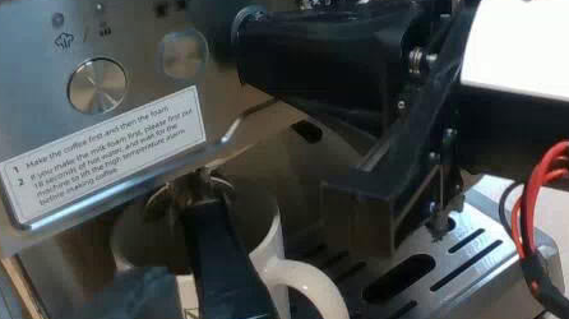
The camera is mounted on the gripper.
### Laying a cloth over one half of the frame, right or left, which half leaves the white mug uncovered?
right

### With columns numbered from the left edge, is the column shift that would bring the white mug to the centre negative or positive?
positive

